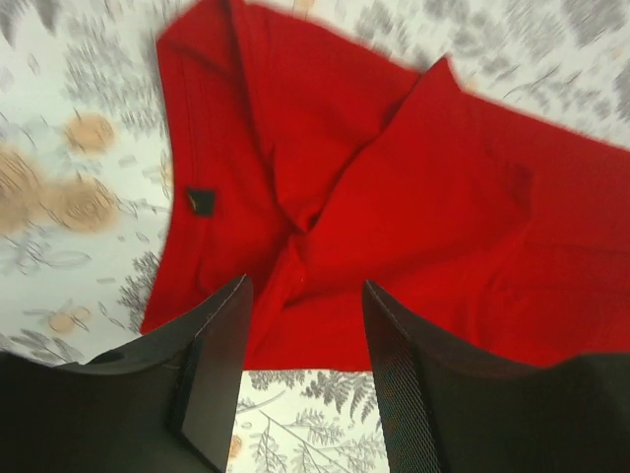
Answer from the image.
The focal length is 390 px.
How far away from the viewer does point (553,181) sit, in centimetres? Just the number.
32.4
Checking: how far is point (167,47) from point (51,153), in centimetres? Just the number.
8.1
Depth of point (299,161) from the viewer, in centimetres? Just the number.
23.9
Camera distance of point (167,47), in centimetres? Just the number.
19.7
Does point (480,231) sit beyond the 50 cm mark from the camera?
Nope.
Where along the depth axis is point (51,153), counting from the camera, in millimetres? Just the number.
198
